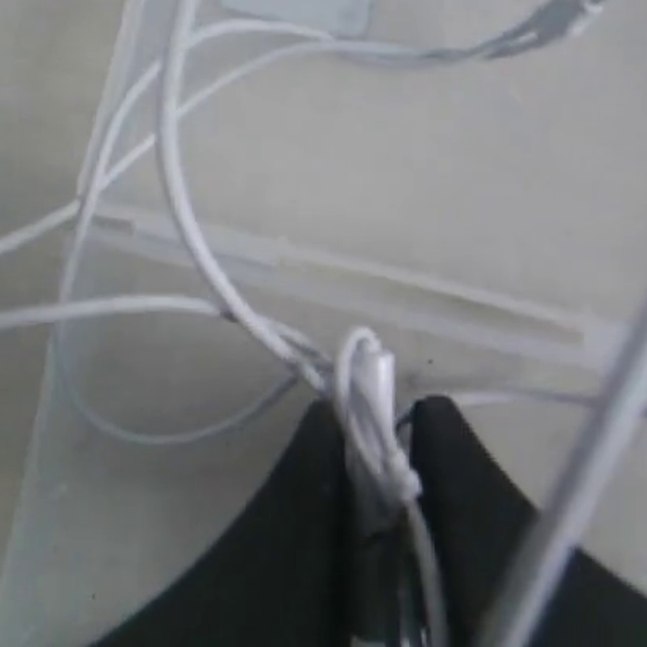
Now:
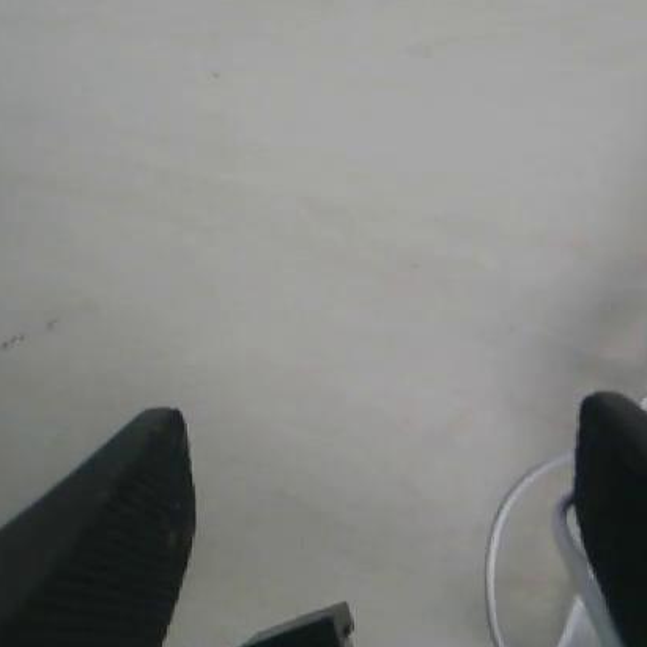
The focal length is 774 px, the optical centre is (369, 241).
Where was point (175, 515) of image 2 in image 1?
on the gripper
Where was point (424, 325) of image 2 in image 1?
out of view
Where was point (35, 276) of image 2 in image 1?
out of view
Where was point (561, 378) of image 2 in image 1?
out of view
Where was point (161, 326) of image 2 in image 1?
out of view
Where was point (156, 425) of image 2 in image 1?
on the gripper
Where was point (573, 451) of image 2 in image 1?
on the gripper
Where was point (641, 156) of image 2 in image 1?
out of view
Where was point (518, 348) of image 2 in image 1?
out of view
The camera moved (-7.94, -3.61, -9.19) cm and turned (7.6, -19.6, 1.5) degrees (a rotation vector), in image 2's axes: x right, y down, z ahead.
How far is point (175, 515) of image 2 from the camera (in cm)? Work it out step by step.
Match in image 1: it moves with the camera, so can't triangulate
Estimated depth ≈ 9.2 cm
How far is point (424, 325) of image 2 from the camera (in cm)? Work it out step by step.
Match in image 1: out of view, so can't triangulate
Estimated depth ≈ 26.7 cm
